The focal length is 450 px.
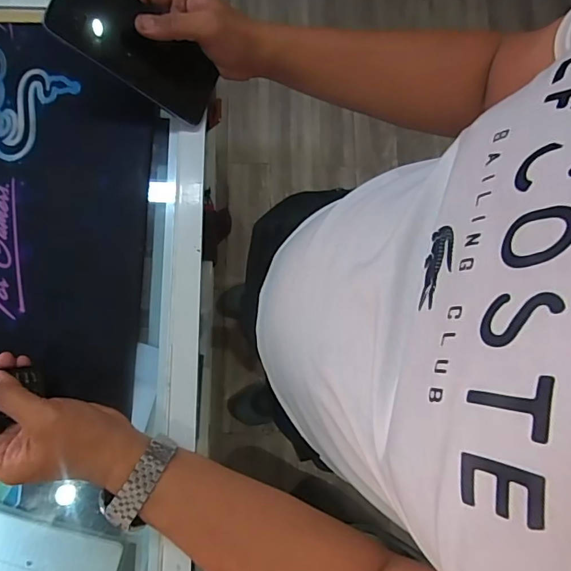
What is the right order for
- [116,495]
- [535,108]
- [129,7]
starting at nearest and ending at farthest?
1. [535,108]
2. [116,495]
3. [129,7]

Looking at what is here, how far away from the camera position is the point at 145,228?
0.436 metres

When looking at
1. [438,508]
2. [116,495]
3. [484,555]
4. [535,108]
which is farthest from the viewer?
[116,495]

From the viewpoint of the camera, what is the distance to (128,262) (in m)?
0.434

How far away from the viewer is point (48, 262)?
1.356ft

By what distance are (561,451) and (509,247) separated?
97mm

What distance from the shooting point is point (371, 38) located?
447 millimetres

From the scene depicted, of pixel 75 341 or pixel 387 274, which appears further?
pixel 75 341

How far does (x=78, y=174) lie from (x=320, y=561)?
1.335 feet

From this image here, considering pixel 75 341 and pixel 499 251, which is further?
pixel 75 341

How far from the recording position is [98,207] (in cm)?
43.1

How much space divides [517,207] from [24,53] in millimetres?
497

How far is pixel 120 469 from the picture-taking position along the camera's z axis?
1.143 feet

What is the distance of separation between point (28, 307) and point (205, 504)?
24.5 cm

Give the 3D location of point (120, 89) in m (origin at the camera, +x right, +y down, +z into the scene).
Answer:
(-0.176, -0.207, 0.439)

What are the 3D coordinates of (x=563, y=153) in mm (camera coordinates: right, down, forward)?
(128, -64, 234)

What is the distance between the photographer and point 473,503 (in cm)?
21.2

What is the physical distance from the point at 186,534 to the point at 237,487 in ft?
0.176

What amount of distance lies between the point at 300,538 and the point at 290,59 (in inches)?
16.48

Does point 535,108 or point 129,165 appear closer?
point 535,108

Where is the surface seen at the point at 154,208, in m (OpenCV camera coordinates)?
(-0.138, -0.080, 0.442)

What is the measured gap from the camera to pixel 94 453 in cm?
33.5

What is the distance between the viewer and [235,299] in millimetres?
1477
